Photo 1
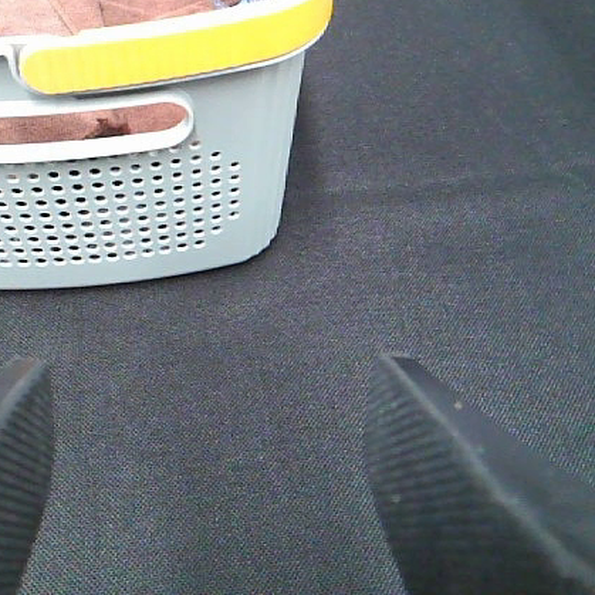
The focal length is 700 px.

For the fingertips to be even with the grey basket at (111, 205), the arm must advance 25.0cm.
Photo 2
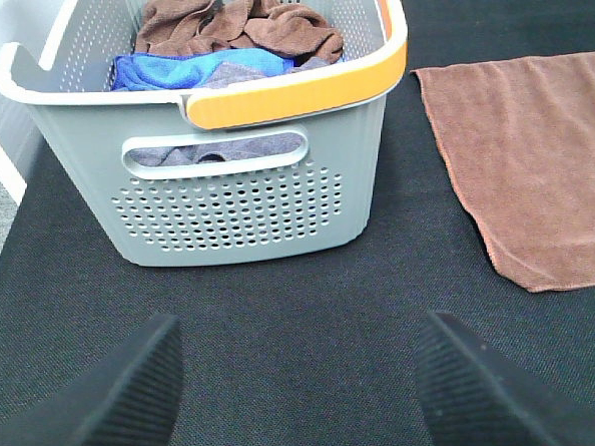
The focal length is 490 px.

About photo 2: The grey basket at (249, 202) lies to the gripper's left.
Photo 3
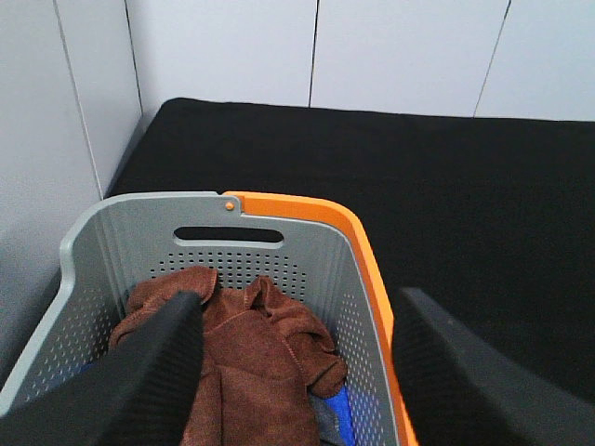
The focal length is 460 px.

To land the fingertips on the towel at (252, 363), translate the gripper 3.8cm to the left, 22.9cm down and 25.7cm forward.
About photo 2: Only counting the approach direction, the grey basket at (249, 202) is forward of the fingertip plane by 24.8cm.
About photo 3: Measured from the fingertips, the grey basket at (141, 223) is 37.4cm away.
